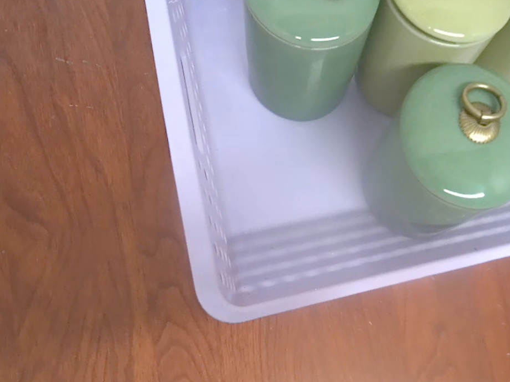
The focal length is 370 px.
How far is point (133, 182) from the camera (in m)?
0.27
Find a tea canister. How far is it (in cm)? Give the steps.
Position in the image: (445, 8)
Endpoints: (379, 6), (492, 35)
Apparent span = sqrt((492 - 379)^2 + (35 - 6)^2) = 117 px
Actual span: about 6.8 cm
Distance = focal length * actual span / apparent span = 370 * 6.8 / 117 = 21.5 cm
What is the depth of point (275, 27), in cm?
20.7
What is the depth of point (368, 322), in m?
0.27
